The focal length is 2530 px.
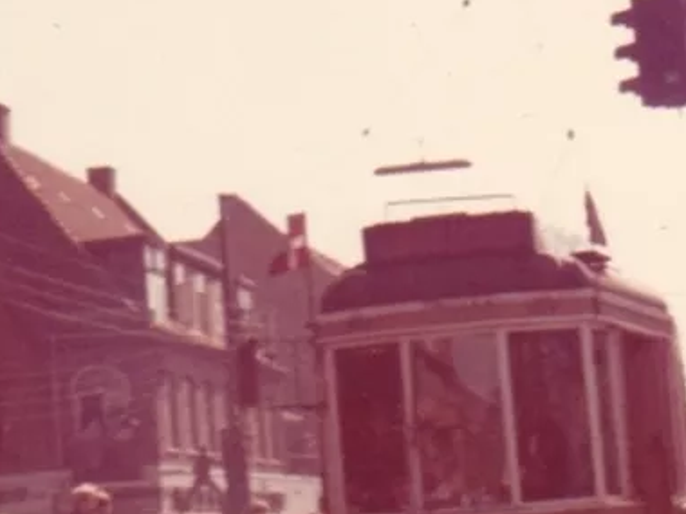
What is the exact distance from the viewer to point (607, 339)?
1489 centimetres

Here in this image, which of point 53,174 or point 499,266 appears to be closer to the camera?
point 499,266

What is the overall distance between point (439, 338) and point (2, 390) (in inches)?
1884

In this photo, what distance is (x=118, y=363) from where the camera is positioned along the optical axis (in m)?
60.7

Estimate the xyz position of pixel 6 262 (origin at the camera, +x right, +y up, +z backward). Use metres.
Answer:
(-8.27, -0.12, -61.97)

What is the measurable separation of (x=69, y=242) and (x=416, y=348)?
47729 mm

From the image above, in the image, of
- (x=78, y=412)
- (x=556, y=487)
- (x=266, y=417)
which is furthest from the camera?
(x=266, y=417)

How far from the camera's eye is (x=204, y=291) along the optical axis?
2674 inches

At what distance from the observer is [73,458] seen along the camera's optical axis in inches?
2370

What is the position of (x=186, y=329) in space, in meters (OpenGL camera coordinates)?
(-4.00, -1.84, -64.74)

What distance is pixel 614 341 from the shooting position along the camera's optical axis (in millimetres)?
14971

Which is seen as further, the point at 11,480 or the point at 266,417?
the point at 266,417

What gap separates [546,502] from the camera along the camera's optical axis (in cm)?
1421

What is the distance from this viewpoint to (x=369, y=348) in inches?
576

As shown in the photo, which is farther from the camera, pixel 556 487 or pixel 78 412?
pixel 78 412

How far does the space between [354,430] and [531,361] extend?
1121mm

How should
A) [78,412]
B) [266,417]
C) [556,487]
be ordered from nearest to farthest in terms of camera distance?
[556,487] < [78,412] < [266,417]

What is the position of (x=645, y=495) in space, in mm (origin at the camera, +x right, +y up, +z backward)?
(1786, -1410, -15041)

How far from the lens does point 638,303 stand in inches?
626

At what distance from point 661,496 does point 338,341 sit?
2.22m

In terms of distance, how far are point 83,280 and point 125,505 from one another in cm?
593

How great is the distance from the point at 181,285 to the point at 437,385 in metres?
51.2

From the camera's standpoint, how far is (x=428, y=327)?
47.6 ft
